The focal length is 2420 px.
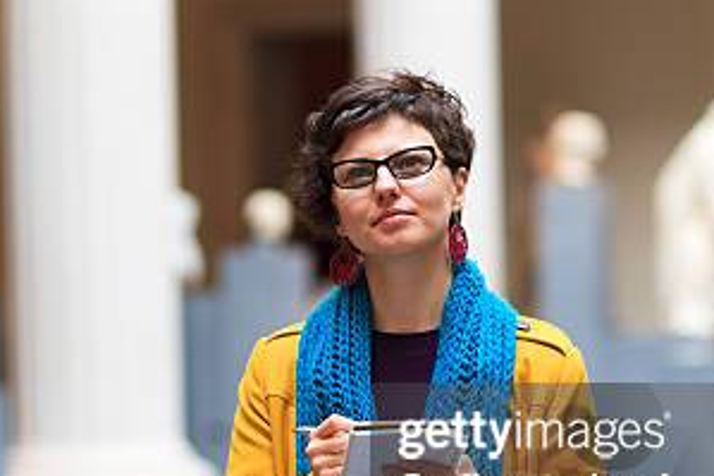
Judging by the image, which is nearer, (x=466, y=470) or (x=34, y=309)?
(x=466, y=470)

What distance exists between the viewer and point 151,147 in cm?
1491

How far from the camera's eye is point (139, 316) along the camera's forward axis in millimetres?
14875

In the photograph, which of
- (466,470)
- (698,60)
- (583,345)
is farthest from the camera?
(698,60)

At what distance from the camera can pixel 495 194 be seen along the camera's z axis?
15.9m

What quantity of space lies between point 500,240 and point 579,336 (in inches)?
63.4

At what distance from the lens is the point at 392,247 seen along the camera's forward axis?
253 centimetres

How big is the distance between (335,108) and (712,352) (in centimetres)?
1227

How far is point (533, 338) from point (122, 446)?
12.3 m

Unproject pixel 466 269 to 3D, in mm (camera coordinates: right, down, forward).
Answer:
(121, 34, 2665)

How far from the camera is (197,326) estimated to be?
18.2 metres

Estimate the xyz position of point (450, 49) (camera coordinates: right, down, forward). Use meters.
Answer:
(0.60, -1.22, 15.71)

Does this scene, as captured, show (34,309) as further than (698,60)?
No

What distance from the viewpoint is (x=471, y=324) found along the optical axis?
2.58m

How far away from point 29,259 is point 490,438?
41.6 ft

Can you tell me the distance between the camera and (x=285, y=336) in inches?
106

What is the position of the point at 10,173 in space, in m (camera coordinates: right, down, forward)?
(-2.20, -0.41, 15.28)

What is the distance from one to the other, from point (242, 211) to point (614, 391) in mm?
23774

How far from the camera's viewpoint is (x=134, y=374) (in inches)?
585

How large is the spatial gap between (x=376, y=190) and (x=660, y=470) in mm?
412

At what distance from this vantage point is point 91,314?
14775 mm

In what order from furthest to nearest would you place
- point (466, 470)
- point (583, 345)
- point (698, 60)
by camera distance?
point (698, 60) > point (583, 345) > point (466, 470)

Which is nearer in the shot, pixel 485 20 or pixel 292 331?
pixel 292 331
